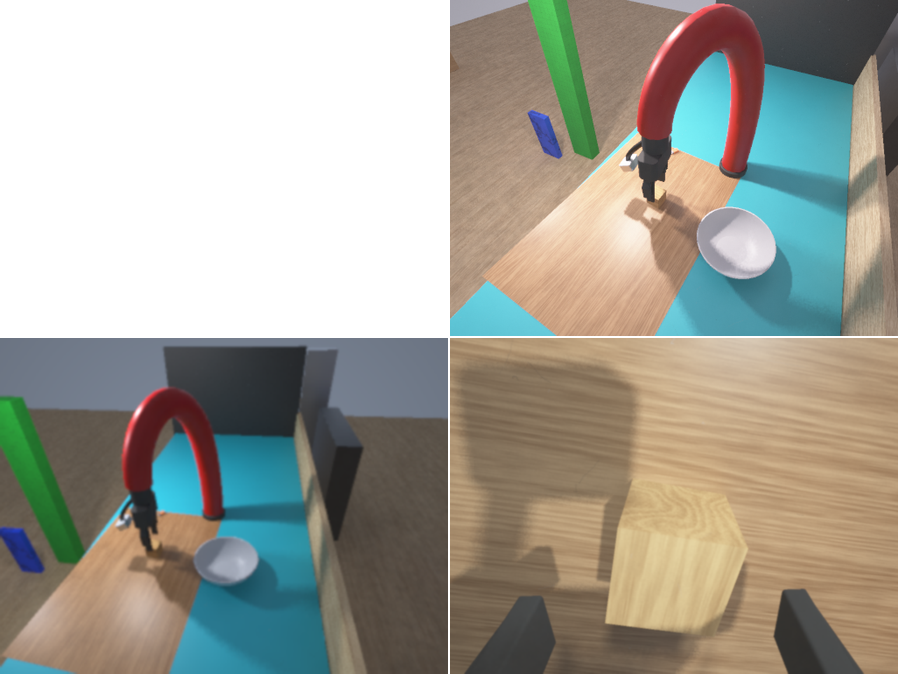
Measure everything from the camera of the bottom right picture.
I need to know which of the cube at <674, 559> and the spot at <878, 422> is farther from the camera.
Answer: the spot at <878, 422>
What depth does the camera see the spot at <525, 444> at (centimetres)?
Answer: 11.4 centimetres
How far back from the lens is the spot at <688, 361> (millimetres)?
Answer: 101 millimetres
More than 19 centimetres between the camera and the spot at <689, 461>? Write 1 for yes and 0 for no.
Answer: 0
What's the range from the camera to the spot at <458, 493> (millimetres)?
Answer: 123 millimetres
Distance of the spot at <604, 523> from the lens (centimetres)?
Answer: 13.0 centimetres
